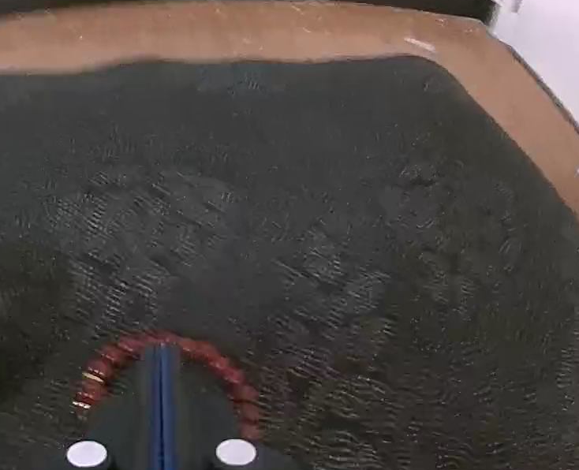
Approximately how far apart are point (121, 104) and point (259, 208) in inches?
4.47

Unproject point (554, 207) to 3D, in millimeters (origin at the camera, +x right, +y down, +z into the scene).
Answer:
(168, -17, 270)

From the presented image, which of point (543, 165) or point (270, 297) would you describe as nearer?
point (270, 297)

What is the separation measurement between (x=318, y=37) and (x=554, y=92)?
29.90 inches

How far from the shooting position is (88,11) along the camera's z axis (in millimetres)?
1253

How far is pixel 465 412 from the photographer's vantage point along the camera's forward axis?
18.1cm

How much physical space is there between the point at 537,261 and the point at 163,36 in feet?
3.880

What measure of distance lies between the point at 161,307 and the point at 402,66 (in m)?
0.259

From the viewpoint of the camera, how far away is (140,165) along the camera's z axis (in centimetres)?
23.8

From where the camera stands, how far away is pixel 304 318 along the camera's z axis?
0.198 meters

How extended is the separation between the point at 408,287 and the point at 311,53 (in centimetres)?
111.0

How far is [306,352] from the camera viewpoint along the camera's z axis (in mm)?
188

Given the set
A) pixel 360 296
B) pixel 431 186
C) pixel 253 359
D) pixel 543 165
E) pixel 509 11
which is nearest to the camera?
pixel 253 359

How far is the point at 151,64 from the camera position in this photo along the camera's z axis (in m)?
0.303

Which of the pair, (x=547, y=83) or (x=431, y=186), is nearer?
(x=431, y=186)

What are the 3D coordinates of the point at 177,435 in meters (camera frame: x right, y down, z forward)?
(-0.020, 0.039, 0.086)

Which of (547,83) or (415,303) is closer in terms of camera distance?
(415,303)

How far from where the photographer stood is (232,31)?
123.7 centimetres

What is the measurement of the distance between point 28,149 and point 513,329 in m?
0.269

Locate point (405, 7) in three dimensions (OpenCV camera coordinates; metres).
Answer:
(0.430, -0.750, 1.486)

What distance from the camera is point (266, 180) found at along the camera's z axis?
0.803 feet

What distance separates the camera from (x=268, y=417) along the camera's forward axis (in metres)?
0.168

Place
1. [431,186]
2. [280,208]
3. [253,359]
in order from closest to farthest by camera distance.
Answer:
1. [253,359]
2. [280,208]
3. [431,186]
